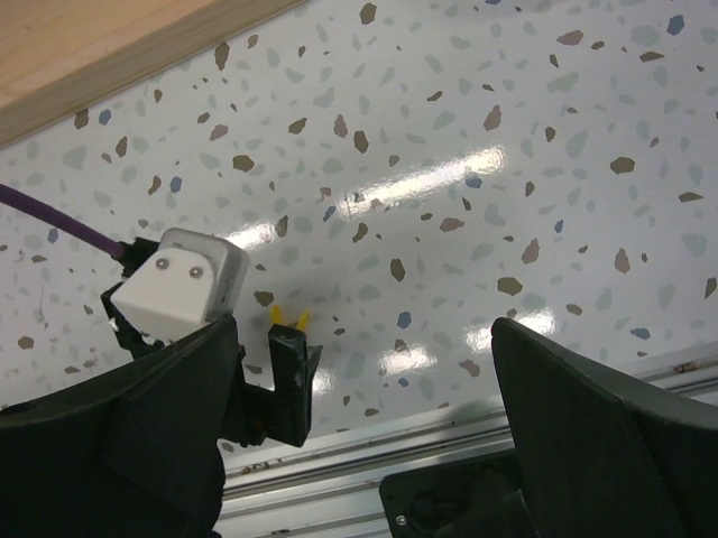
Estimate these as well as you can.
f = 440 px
which is nearer, pixel (580, 345) or pixel (698, 414)
A: pixel (698, 414) B: pixel (580, 345)
A
Give the depth of pixel (577, 166) relative to the camera.
A: 28.3 inches B: 7.5 inches C: 14.6 inches D: 3.9 inches
C
Need depth of pixel (540, 138) from the camera.
A: 50.4 inches B: 27.2 inches C: 14.7 inches
C
Pixel (67, 72) is how far from the camera?
A: 14.8 inches B: 7.6 inches
A
